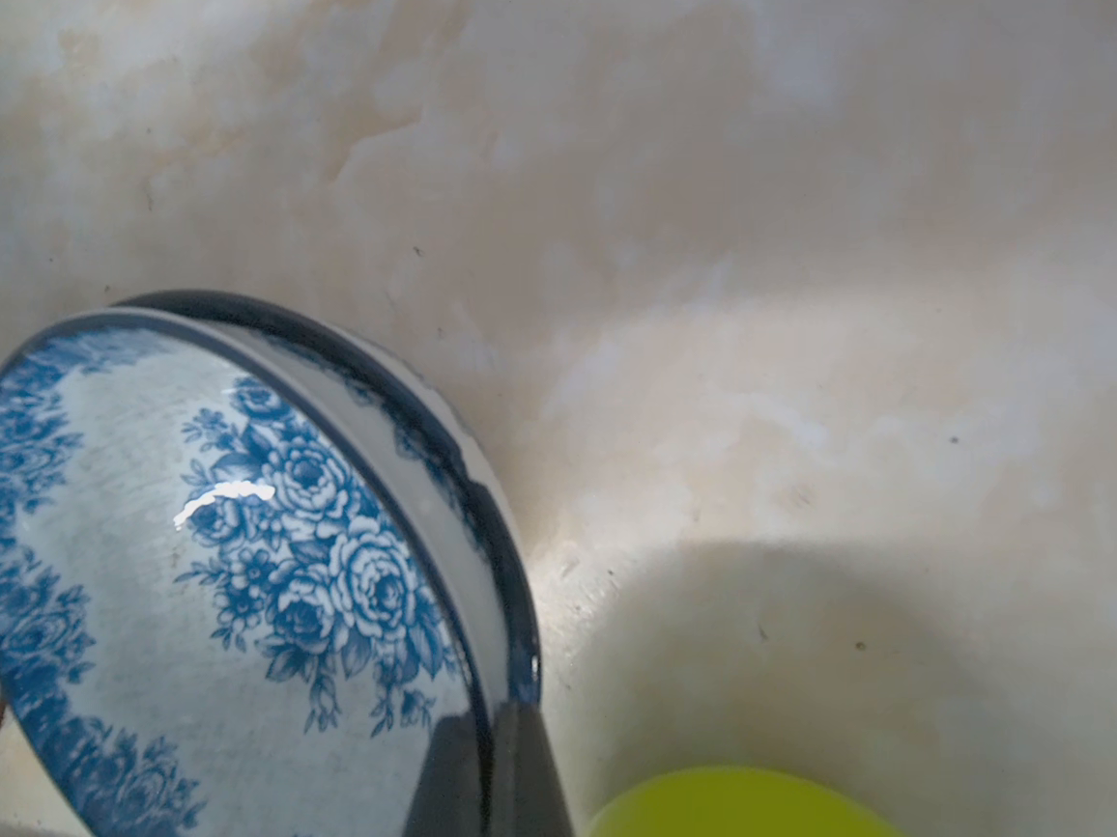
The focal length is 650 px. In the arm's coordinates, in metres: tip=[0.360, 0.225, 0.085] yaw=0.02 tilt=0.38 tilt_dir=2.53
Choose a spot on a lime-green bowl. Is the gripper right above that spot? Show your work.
Lime-green bowl: pixel (717, 832)
Where the gripper would land: (560, 497)
Error right in the image: about 0.040 m
Error up in the image: about -0.048 m
Image right, in the arm's axes = (cos(yaw), sin(yaw)) = (cos(0.02), sin(0.02)) = (1.000, 0.020)
Image up, in the arm's axes = (-sin(yaw), cos(yaw)) = (-0.020, 1.000)
Move = error right * image right + error up * image up = 0.040 * (1.000, 0.020) + (-0.048) * (-0.020, 1.000) = (0.041, -0.047) m
New position = tip + move = (0.360, 0.225) + (0.041, -0.047) = (0.401, 0.178) m
Length of the move = sqrt(0.041^2 + (-0.047)^2) = 0.062 m
Lined up (within 0.02 m)? 0.062 >= 0.02, so no
